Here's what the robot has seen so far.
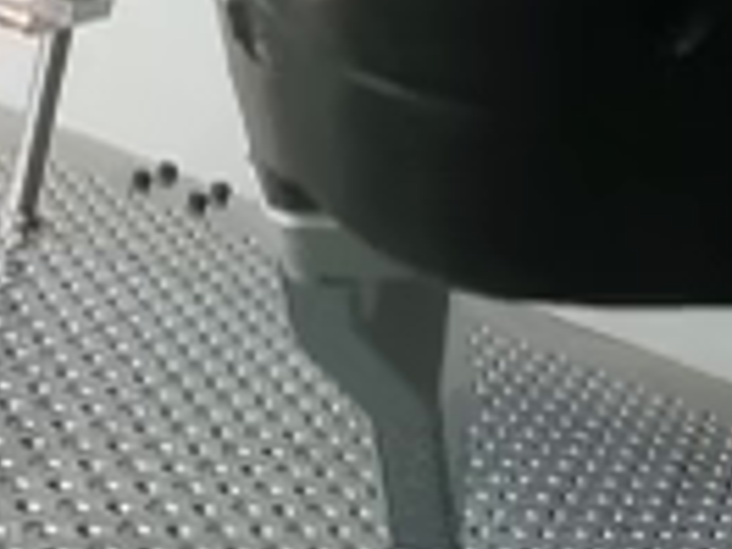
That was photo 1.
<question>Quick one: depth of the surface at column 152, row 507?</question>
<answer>21.7 inches</answer>
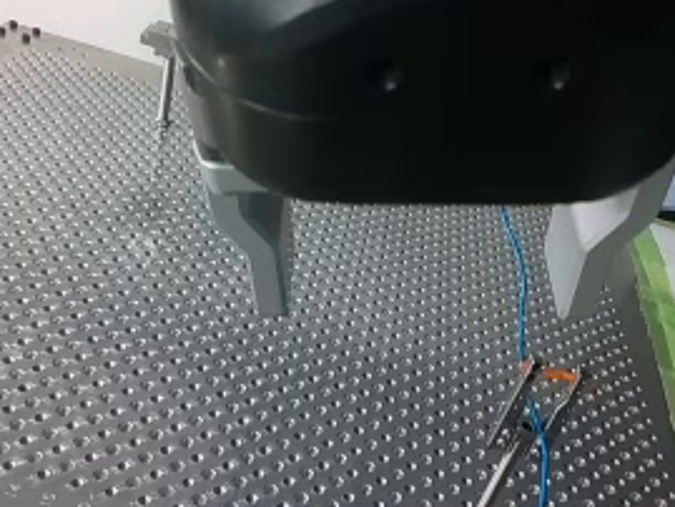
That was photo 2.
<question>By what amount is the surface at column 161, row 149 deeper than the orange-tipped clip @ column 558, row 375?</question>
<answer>6.9 inches</answer>
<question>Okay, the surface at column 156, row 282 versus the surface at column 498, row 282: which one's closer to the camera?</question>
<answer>the surface at column 156, row 282</answer>
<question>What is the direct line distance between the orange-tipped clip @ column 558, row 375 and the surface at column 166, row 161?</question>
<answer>17.4 inches</answer>
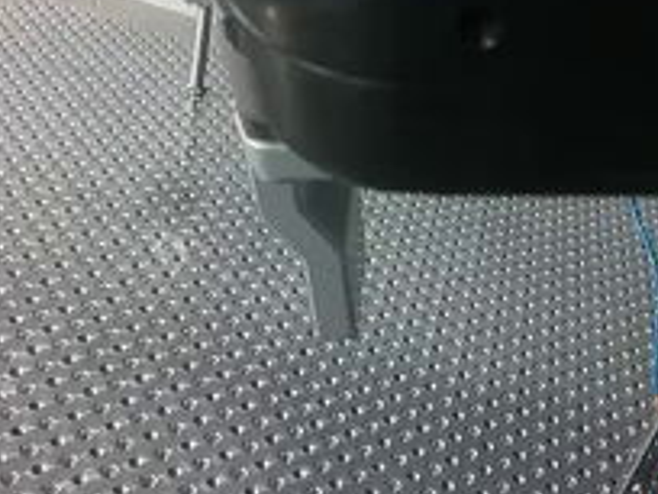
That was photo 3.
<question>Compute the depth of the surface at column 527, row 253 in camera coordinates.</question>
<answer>29.9 inches</answer>
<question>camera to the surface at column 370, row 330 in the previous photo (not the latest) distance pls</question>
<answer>25.2 inches</answer>
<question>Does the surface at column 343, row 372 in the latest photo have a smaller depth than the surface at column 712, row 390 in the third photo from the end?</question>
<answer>yep</answer>
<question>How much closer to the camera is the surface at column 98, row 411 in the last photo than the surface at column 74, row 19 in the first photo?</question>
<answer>6.6 inches</answer>
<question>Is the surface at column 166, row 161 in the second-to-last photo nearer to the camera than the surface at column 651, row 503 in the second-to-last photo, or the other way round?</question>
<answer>the surface at column 651, row 503 in the second-to-last photo</answer>
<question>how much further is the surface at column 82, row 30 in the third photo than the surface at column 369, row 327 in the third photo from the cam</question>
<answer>11.6 inches</answer>
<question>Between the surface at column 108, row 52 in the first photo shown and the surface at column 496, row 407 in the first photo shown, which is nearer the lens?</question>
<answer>the surface at column 496, row 407 in the first photo shown</answer>
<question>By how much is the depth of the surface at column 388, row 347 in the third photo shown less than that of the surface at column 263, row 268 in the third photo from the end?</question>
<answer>7.1 inches</answer>
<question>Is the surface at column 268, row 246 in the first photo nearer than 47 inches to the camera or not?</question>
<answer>yep</answer>
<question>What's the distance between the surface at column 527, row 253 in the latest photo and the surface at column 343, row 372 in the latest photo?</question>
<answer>9.0 inches</answer>
